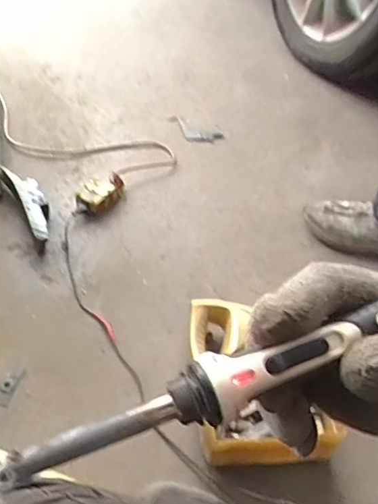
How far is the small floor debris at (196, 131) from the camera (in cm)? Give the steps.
Endpoints: (169, 118), (225, 137)
Real size ≈ 17.1 cm
Apparent size = √((225 - 169)² + (137 - 118)²) = 59 px
Focal length ≈ 490 px
Depth = focal length · real size / apparent size = 490 · 17.1 / 59 = 142.0 cm
